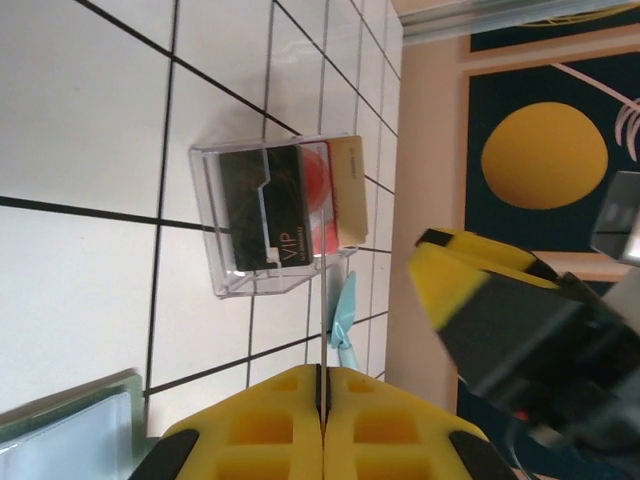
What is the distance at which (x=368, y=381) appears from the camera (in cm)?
8.1

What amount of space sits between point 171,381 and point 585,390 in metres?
0.22

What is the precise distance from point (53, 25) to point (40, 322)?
13.3 cm

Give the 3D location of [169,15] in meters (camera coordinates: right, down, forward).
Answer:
(-0.089, -0.135, 0.233)

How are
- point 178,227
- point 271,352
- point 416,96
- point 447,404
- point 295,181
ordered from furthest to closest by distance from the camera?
point 416,96
point 447,404
point 271,352
point 295,181
point 178,227

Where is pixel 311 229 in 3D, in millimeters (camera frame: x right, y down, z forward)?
(-5, -9, 290)

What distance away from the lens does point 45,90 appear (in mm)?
174

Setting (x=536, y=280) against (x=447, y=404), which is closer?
(x=536, y=280)

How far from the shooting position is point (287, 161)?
262 millimetres

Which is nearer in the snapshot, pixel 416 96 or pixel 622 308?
pixel 622 308

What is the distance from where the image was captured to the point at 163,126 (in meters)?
0.23

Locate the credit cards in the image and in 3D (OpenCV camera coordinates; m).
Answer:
[262, 209], at (-0.037, -0.022, 0.264)

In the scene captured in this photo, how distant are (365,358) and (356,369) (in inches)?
3.71

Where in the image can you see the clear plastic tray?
(208, 205)

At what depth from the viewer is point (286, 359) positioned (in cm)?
37.1

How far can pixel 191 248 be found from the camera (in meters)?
0.26

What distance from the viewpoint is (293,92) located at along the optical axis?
14.38 inches

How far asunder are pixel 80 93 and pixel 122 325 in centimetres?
12.0

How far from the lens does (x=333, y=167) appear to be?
1.005 ft
